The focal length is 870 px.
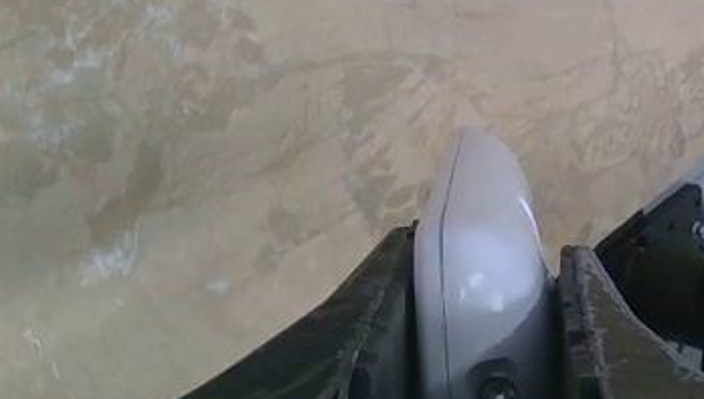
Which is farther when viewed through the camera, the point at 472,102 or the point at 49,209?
the point at 472,102

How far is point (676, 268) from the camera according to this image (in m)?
0.53

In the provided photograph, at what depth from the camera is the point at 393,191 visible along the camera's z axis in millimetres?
425

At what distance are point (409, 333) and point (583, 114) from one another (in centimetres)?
42.7

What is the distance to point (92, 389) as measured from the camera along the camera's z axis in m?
0.34

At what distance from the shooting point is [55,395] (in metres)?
0.34

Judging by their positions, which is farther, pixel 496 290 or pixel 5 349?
pixel 5 349

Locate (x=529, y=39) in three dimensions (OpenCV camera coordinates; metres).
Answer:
(0.099, -0.089, 0.472)

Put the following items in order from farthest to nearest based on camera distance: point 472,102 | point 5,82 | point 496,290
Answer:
point 472,102
point 5,82
point 496,290

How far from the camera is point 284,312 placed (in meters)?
0.40

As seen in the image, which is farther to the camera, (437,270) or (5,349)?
(5,349)

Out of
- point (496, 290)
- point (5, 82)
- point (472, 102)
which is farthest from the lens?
point (472, 102)

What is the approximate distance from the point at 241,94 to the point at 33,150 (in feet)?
0.26

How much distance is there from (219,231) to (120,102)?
67 millimetres

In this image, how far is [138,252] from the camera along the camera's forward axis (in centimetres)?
34.6

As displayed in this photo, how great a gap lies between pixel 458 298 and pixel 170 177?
23.8cm

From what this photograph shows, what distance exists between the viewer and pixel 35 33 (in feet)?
1.01

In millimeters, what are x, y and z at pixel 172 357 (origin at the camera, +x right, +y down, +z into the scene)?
(-65, 59, 363)

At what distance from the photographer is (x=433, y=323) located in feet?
0.41

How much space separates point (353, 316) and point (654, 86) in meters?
0.52

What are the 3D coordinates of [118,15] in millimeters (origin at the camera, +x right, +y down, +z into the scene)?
(-79, -65, 323)

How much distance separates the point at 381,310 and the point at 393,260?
0.02 metres

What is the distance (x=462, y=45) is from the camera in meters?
0.44
